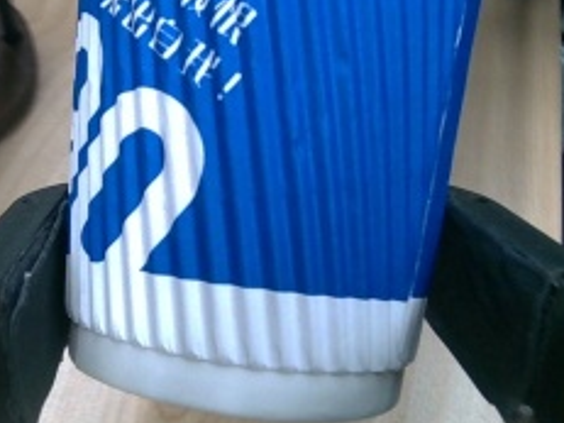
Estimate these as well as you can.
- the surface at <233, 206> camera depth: 6.7 cm
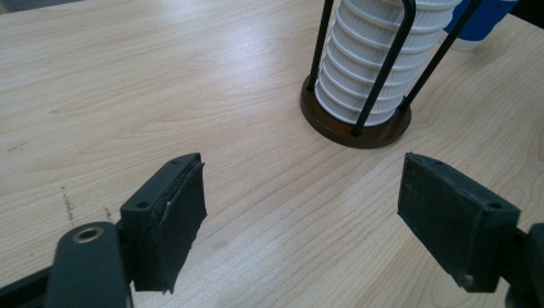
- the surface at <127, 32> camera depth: 31.4 cm
